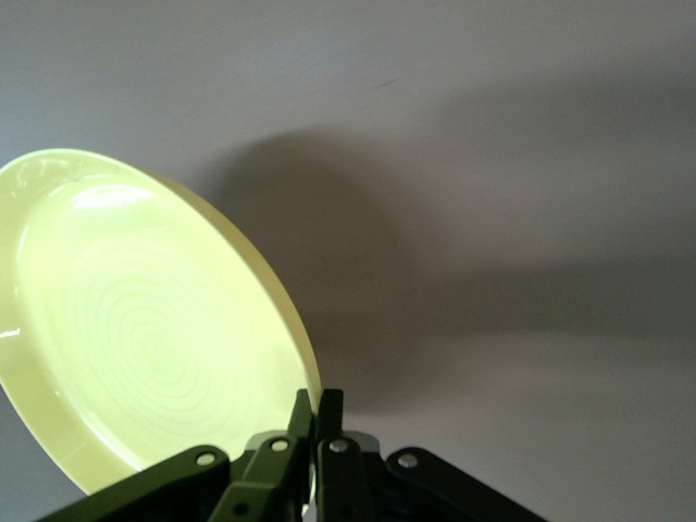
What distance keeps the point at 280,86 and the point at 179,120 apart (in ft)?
0.219

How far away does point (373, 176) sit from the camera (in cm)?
22.0

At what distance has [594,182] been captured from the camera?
0.625ft

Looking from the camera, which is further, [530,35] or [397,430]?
[397,430]

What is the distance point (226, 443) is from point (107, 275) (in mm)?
93

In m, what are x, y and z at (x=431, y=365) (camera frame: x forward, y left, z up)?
(0.252, -0.048, -0.062)

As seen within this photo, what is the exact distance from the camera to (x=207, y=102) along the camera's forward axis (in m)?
0.231

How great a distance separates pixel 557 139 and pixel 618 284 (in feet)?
0.255

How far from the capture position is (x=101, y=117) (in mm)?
255

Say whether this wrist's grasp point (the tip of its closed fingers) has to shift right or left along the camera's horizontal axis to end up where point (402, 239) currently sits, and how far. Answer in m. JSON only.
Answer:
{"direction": "right", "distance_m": 0.039}

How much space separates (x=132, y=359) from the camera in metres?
0.198

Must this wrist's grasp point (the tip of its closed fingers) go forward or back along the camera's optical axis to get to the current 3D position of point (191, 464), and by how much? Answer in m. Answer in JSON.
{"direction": "back", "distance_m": 0.058}

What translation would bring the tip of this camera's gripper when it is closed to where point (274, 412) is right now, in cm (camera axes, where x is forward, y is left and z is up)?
(1.1, 2.1, -0.3)

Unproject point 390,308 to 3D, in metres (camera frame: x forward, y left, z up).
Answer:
(0.246, -0.023, -0.027)

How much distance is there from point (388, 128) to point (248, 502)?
17.3 cm

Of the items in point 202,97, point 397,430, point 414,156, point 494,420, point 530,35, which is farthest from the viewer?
point 397,430

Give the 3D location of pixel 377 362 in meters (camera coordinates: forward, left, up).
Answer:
(0.263, -0.017, -0.062)

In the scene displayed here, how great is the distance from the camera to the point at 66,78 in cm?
25.2

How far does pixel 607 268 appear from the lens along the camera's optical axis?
203 millimetres

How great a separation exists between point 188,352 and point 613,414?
0.225m

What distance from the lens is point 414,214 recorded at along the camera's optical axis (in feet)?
0.725

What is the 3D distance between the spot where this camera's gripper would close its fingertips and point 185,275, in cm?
7.7

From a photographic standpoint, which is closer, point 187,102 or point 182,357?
point 182,357

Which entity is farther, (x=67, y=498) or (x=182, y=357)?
(x=67, y=498)

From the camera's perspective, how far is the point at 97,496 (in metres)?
0.094

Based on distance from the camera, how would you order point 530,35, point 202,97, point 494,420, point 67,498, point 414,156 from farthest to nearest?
point 67,498 → point 494,420 → point 202,97 → point 414,156 → point 530,35

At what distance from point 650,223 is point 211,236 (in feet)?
0.628
